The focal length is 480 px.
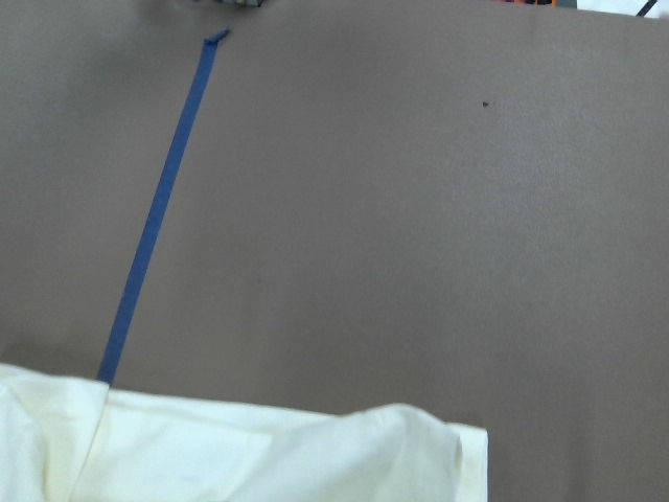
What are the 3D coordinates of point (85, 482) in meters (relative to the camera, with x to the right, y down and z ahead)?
(-0.134, 0.124, 0.257)

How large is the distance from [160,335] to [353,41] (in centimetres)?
22.4

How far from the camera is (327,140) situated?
0.303 metres

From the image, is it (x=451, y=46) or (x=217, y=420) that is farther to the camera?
(x=451, y=46)

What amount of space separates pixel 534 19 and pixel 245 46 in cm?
19.2

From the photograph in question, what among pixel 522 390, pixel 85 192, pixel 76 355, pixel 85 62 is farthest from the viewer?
pixel 85 62

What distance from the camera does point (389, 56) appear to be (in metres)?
0.316

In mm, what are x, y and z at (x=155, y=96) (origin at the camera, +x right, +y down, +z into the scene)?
(-121, -102, 323)

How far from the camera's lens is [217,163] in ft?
1.001

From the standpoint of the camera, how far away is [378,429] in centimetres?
25.2

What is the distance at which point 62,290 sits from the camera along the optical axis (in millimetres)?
290

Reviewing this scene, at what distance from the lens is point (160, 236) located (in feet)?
0.966

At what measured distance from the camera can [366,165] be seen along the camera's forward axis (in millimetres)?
296

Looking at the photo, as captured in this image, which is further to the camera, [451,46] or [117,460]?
[451,46]

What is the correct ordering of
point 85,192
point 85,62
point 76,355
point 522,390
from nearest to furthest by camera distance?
point 522,390, point 76,355, point 85,192, point 85,62

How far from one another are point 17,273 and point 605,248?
348 millimetres

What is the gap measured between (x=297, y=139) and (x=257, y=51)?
0.073m

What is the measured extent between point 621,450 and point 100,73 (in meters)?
0.388

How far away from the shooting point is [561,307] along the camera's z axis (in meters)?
0.263

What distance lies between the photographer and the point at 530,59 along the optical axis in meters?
0.307

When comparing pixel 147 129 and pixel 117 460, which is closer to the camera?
pixel 117 460

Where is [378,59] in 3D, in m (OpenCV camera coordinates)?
(0.028, -0.125, 0.317)

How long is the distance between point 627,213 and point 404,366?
0.507 ft
